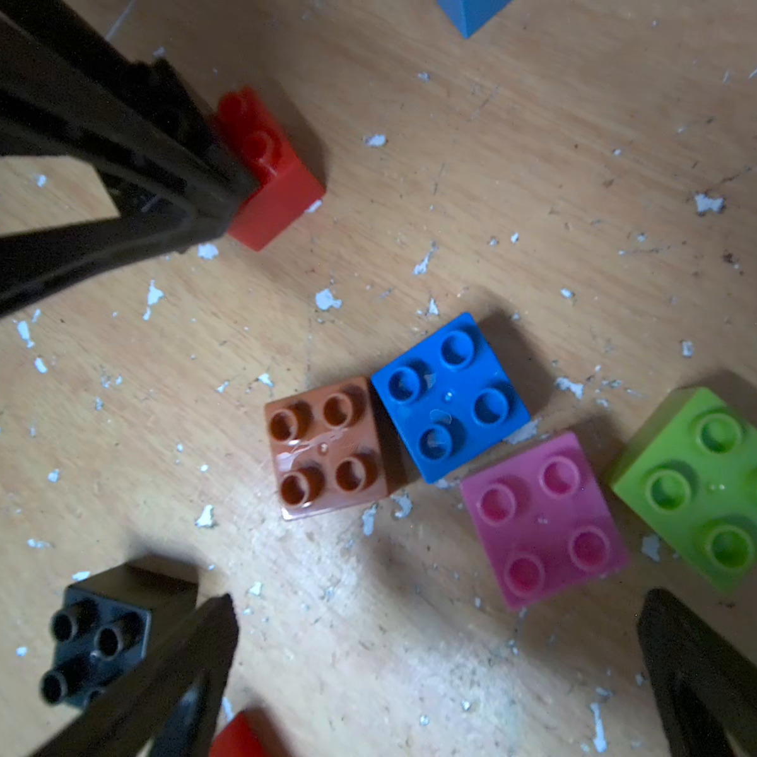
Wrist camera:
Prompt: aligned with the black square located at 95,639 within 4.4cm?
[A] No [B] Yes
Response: A

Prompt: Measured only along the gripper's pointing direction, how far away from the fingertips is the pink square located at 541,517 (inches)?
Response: 0.6in.

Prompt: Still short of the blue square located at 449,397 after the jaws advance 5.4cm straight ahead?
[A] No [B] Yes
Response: A

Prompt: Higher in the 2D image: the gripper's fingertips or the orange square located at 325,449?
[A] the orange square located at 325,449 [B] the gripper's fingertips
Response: A

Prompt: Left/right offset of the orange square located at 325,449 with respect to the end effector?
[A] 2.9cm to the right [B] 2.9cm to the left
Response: B

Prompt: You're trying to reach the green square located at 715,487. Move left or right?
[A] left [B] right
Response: B

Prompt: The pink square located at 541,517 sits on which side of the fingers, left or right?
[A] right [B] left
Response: A

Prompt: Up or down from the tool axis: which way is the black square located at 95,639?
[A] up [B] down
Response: B

